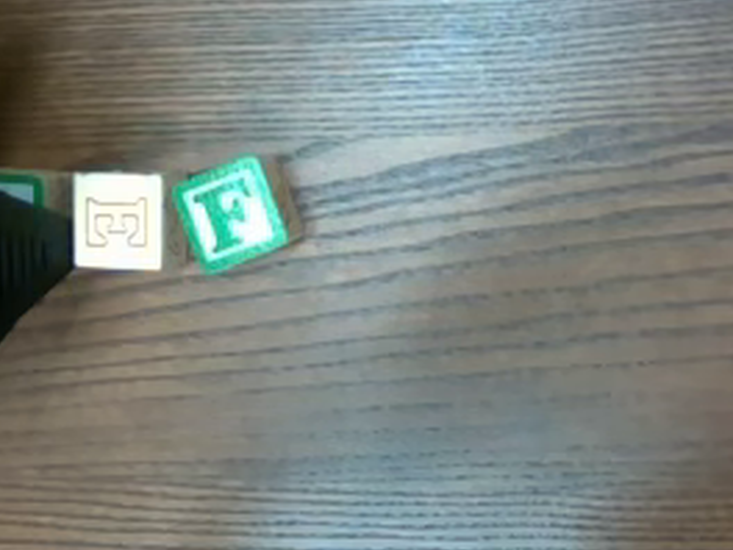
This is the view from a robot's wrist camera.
Quick one: depth of point x=456, y=306? Report lengths in mm.
Answer: It's about 305 millimetres away.
In three-dimensional space, how far apart are point x=687, y=370 and point x=467, y=162? Report lengths in mm.
Answer: Looks like 98 millimetres.
Tell me how far into the scene point x=467, y=334 sits, measured from the camera. Report lengths in mm.
Answer: 306 millimetres, roughly.
Please compute the straight-line distance between point x=312, y=134 and point x=456, y=306. Report lengths in mm.
Answer: The distance is about 75 millimetres.
